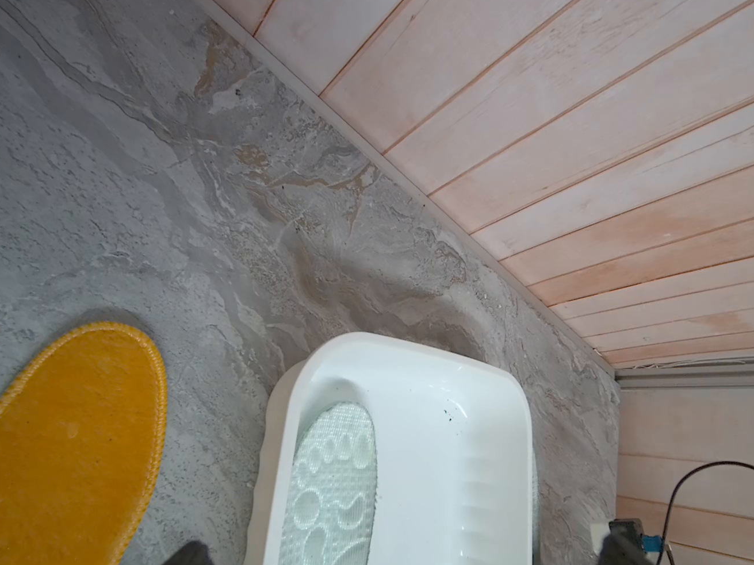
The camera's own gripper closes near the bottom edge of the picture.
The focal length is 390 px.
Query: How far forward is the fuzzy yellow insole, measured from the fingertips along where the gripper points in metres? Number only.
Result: 0.078
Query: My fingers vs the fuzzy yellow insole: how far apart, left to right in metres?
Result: 0.174 left
